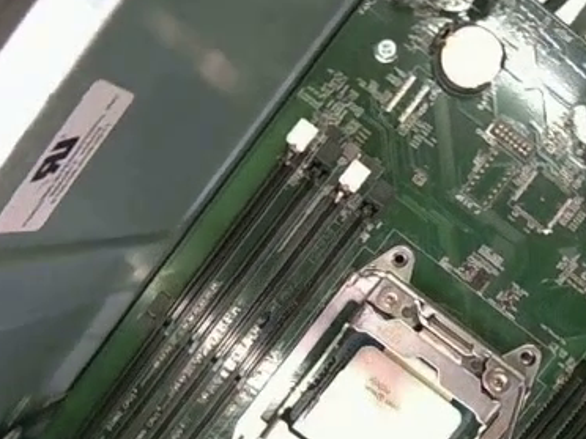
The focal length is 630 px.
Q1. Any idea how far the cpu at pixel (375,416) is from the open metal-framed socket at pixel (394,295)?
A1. 4.2 centimeters.

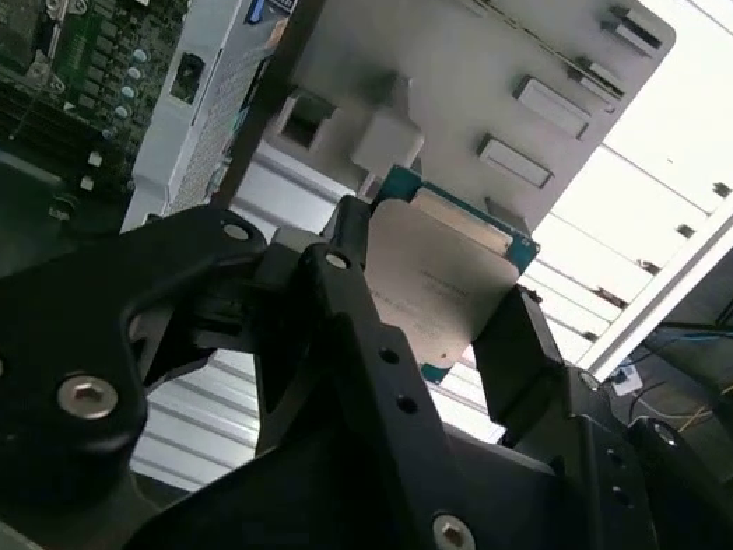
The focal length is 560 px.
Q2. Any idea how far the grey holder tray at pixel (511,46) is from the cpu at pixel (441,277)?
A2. 28.5 centimeters.

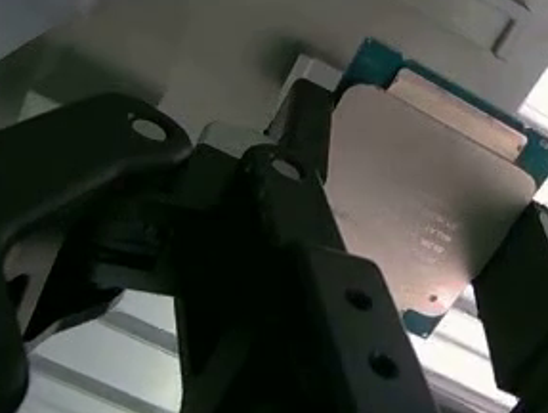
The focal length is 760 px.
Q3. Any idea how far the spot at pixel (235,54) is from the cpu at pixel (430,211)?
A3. 13.2 centimeters.

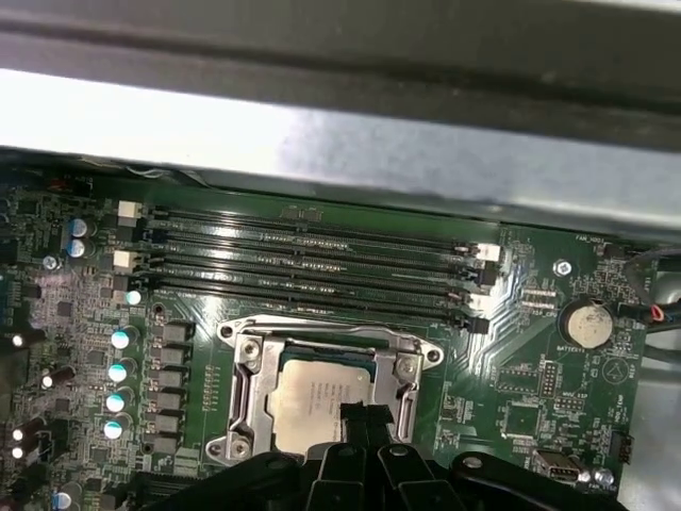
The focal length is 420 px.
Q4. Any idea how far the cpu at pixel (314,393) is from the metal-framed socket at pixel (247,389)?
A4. 3.1 centimeters.

